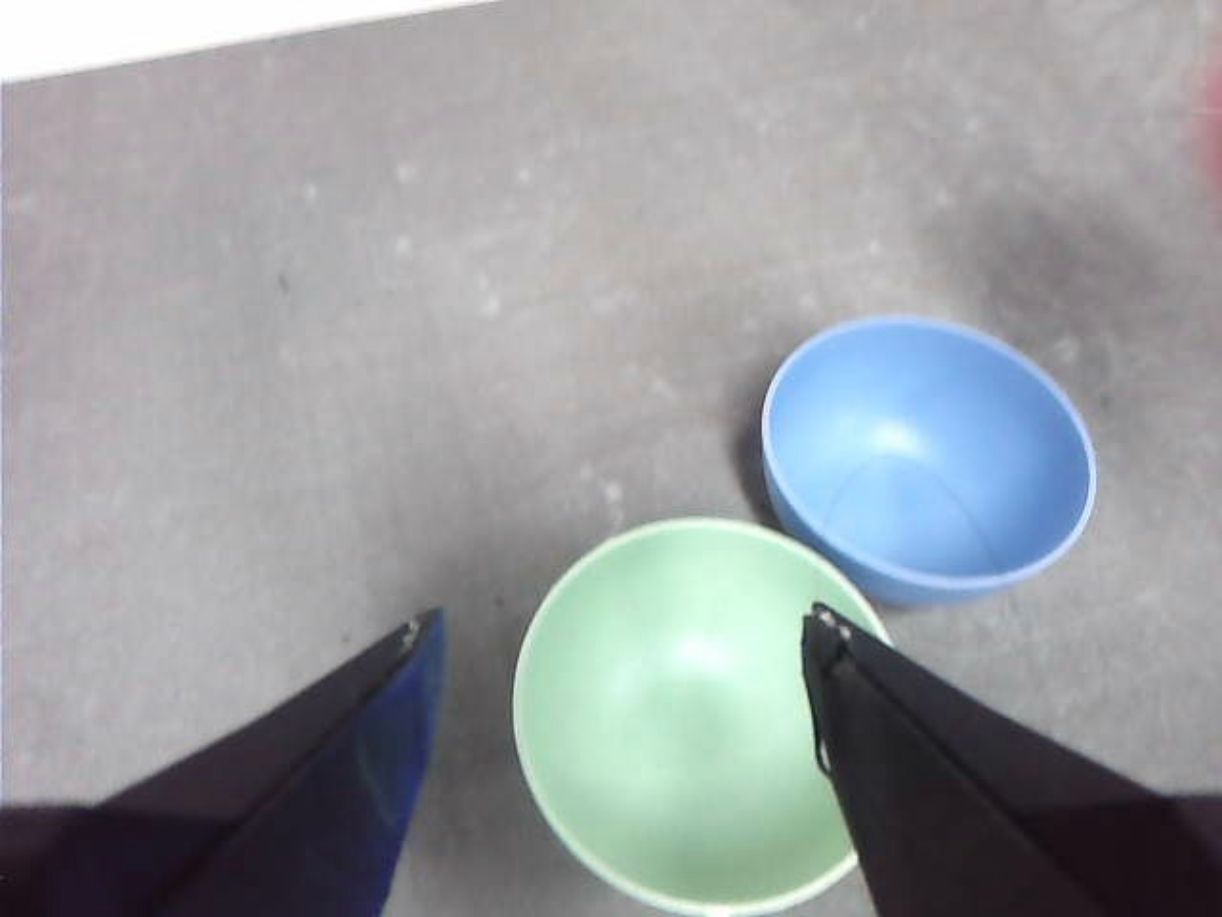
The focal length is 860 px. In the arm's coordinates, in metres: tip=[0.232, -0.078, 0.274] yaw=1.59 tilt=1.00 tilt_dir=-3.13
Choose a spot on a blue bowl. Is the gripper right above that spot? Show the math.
Blue bowl: at (930, 459)
Spot straight below the gripper: (622, 895)
Offset right in the picture ≈ 0.163 m
Offset up in the picture ≈ 0.220 m
Picture right, in the arm's axes = (cos(yaw), sin(yaw)) = (cos(1.59), sin(1.59)) = (-0.019, 1.000)
Picture up, in the arm's axes = (-sin(yaw), cos(yaw)) = (-1.000, -0.019)
Move = offset right × picture right + offset up × picture up = 0.163 × (-0.019, 1.000) + 0.220 × (-1.000, -0.019) = (-0.223, 0.159) m
New position = tip + move = (0.232, -0.078) + (-0.223, 0.159) = (0.009, 0.081) m
Length of the move = √((-0.223)² + 0.159²) = 0.274 m
Lined up (within 0.02 m)? 0.274 ≥ 0.02, so no
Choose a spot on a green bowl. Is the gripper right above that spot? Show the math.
Green bowl: at (659, 696)
Spot straight below the gripper: (622, 895)
Offset right in the picture ≈ 0.017 m
Offset up in the picture ≈ 0.092 m
Picture right, in the arm's axes = (cos(yaw), sin(yaw)) = (cos(1.59), sin(1.59)) = (-0.019, 1.000)
Picture up, in the arm's axes = (-sin(yaw), cos(yaw)) = (-1.000, -0.019)
Move = offset right × picture right + offset up × picture up = 0.017 × (-0.019, 1.000) + 0.092 × (-1.000, -0.019) = (-0.092, 0.015) m
New position = tip + move = (0.232, -0.078) + (-0.092, 0.015) = (0.140, -0.063) m
Length of the move = √((-0.092)² + 0.015²) = 0.093 m
Lined up (within 0.02 m)? 0.093 ≥ 0.02, so no
